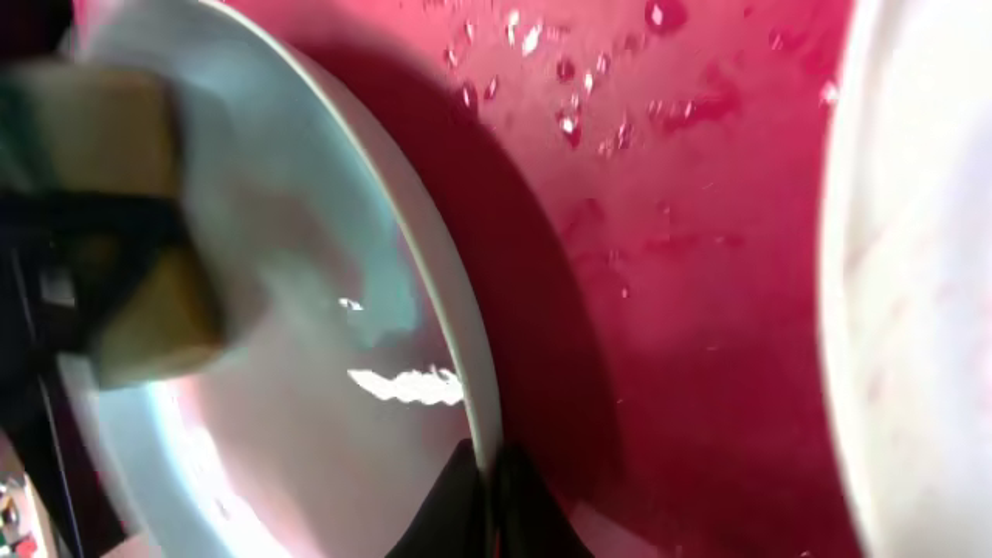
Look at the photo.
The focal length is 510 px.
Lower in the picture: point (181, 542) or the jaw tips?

Point (181, 542).

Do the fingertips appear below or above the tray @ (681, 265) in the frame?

Below.

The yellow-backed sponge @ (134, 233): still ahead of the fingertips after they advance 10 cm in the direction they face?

No.

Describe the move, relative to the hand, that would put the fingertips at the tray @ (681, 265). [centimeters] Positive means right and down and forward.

[2.8, -4.2, -0.4]

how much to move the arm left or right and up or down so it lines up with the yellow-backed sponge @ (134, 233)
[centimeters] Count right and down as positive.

[-9.6, -2.6]

